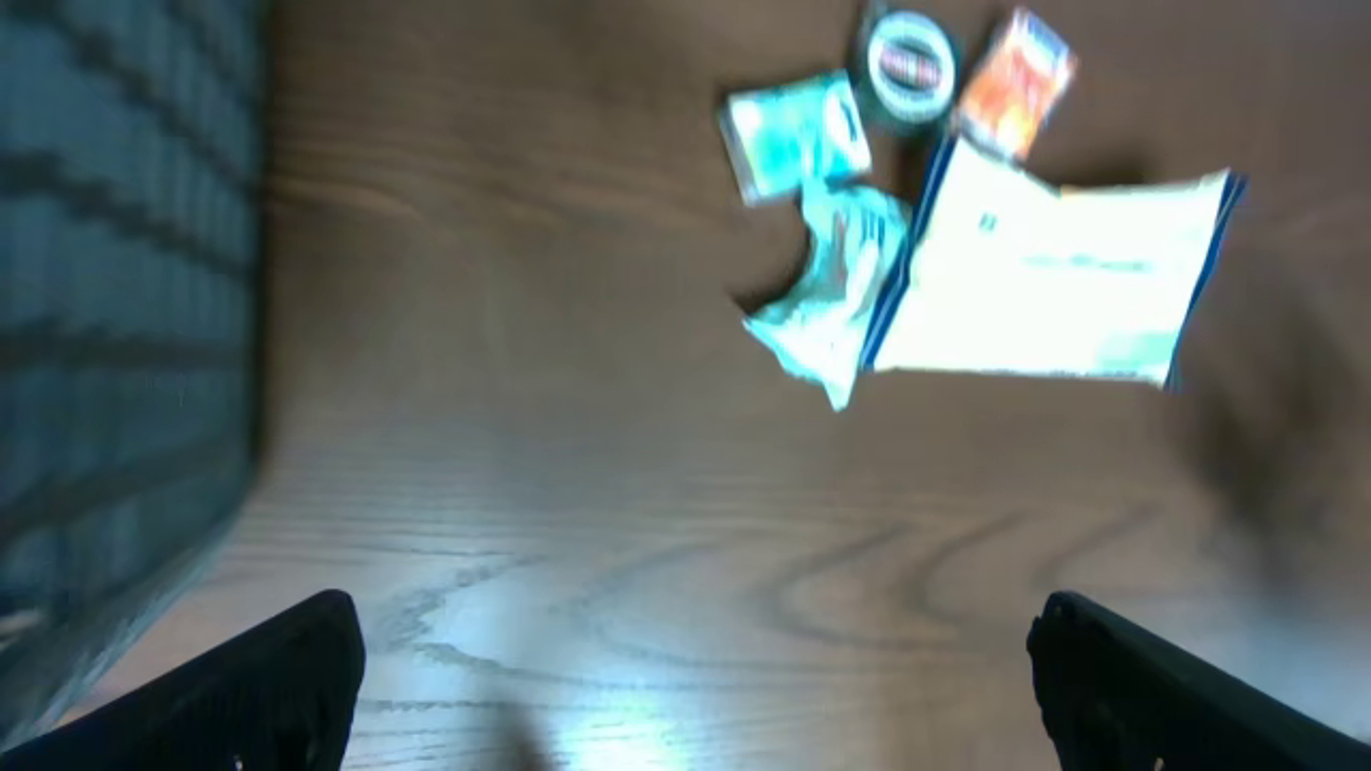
How wide should I open the fingers to get around the teal wipes packet at (793, 125)? Use cm. Just the number.
Answer:
5.2
Please, the length of the teal wipes packet at (793, 125)? Use cm. Just the number.
Answer:
7.6
depth from camera for the teal wipes packet at (793, 125)
Use cm. Just the number.
Answer:
37.6
